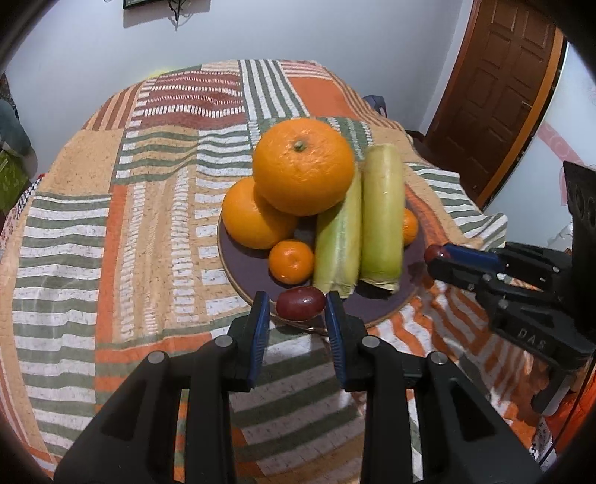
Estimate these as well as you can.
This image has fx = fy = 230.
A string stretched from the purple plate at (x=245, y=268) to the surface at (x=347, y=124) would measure 0.32 m.
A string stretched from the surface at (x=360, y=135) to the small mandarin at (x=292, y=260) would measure 0.31 m.
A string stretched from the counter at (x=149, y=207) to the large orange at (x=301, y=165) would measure 0.19 m.
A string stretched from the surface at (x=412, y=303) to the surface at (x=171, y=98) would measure 0.43 m.
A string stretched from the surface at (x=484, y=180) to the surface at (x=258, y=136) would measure 1.91 m.
